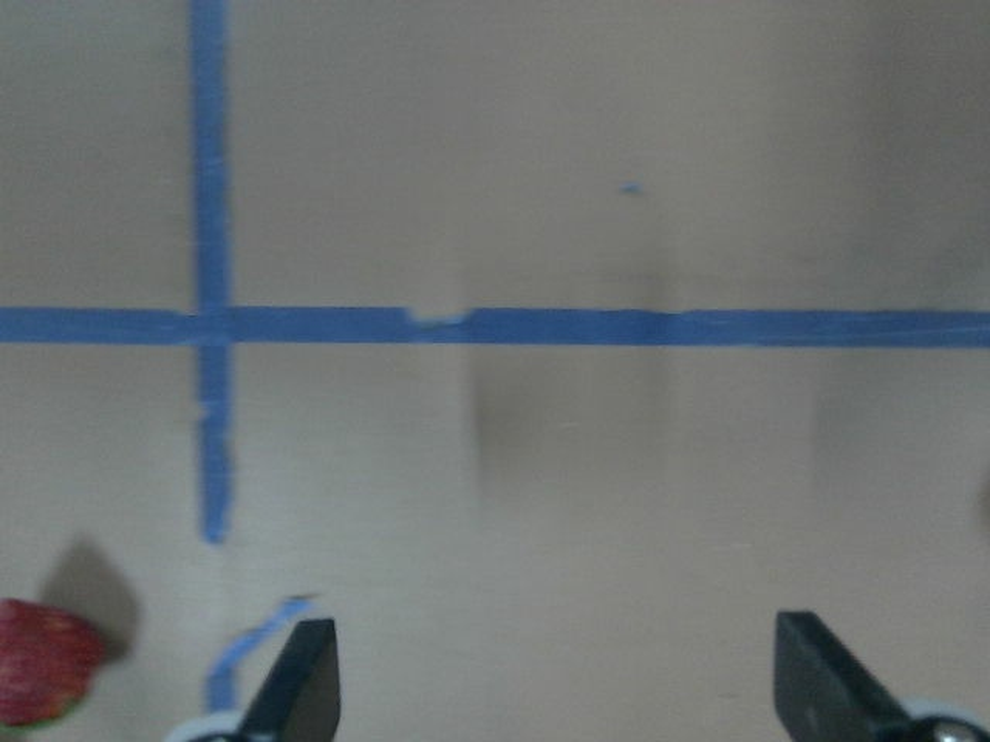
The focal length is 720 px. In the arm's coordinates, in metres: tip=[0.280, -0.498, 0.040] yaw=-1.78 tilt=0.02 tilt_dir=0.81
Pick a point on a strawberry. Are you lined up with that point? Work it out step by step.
Strawberry: at (50, 648)
Where the gripper would land: (544, 562)
Error right in the picture ≈ -0.131 m
Error up in the picture ≈ -0.014 m
Picture right, in the arm's axes = (cos(yaw), sin(yaw)) = (cos(-1.78), sin(-1.78)) = (-0.208, -0.978)
Picture up, in the arm's axes = (-sin(yaw), cos(yaw)) = (0.978, -0.208)
Move = error right · picture right + error up · picture up = -0.131 · (-0.208, -0.978) + (-0.014) · (0.978, -0.208) = (0.014, 0.131) m
Target = tip + move = (0.280, -0.498) + (0.014, 0.131) = (0.294, -0.367) m
Distance to move = √(0.014² + 0.131²) = 0.132 m
Lined up (within 0.02 m)? 0.132 ≥ 0.02, so no
